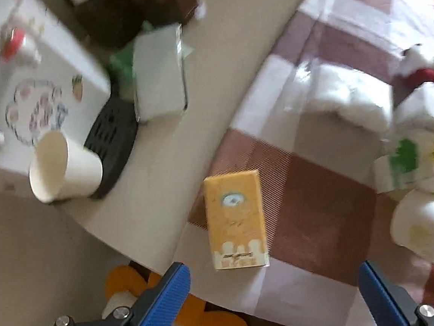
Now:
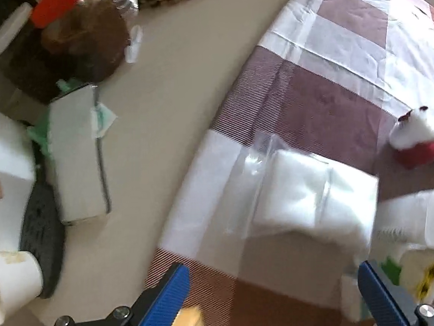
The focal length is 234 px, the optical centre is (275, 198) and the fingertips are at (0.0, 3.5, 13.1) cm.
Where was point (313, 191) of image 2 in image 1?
[346, 84]
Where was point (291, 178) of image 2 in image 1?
[330, 78]
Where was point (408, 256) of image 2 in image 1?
[419, 135]
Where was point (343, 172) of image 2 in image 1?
[365, 78]
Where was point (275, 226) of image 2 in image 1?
[322, 105]
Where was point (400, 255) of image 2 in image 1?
[413, 135]
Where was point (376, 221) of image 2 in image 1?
[394, 117]
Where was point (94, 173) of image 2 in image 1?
[177, 80]
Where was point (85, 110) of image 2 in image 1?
[171, 39]
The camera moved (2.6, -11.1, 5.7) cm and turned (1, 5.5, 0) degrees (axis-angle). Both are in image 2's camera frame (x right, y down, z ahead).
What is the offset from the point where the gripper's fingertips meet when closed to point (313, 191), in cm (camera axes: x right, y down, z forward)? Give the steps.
Match in image 1: (346, 84)
Lens distortion: too large to triangulate
Depth by eye ≈ 17.1 cm
Right of the camera = (x − centre x) × depth / focal length = (313 − 275) × 17.1 / 234 = 2.8 cm
Down from the camera = (y − centre y) × depth / focal length = (191 − 198) × 17.1 / 234 = -0.5 cm
From the fingertips = (right, down, depth) − fingertips = (2.8, -0.5, 17.1) − (0.0, 3.5, 13.1) = (2.8, -4.0, 4.0) cm
Between the fingers? no
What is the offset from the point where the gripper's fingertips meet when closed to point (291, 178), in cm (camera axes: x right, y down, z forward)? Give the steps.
Match in image 1: (330, 78)
Lens distortion: too large to triangulate
Depth by eye ≈ 17.3 cm
Right of the camera = (x − centre x) × depth / focal length = (291 − 275) × 17.3 / 234 = 1.2 cm
Down from the camera = (y − centre y) × depth / focal length = (178 − 198) × 17.3 / 234 = -1.5 cm
From the fingertips = (right, down, depth) − fingertips = (1.2, -1.5, 17.3) − (0.0, 3.5, 13.1) = (1.2, -5.0, 4.2) cm
Between the fingers? no
